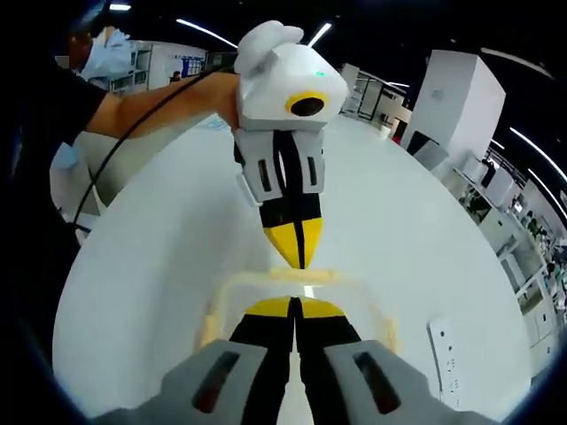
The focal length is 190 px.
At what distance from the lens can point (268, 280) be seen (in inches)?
8.71

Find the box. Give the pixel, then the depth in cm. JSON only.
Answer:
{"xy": [266, 283], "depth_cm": 21.7}

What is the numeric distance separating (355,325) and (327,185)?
31.0 centimetres

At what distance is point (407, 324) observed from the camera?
0.20 metres

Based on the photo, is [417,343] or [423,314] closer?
[417,343]

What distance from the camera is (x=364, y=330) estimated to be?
18.7cm

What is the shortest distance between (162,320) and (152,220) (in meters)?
0.17

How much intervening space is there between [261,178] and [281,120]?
0.05 metres

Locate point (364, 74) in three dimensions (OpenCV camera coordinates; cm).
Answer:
(231.0, -461.8, 448.9)

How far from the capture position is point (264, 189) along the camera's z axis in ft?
0.49

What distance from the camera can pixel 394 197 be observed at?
0.46m

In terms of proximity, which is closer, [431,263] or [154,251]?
[154,251]

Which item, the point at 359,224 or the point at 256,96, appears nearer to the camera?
the point at 256,96

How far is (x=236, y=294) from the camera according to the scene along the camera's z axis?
0.20 meters

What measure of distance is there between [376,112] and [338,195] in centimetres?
658.7

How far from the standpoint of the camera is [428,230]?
0.38 metres

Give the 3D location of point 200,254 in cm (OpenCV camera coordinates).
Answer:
(-12.4, 5.1, 22.4)

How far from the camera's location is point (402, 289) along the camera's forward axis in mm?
242
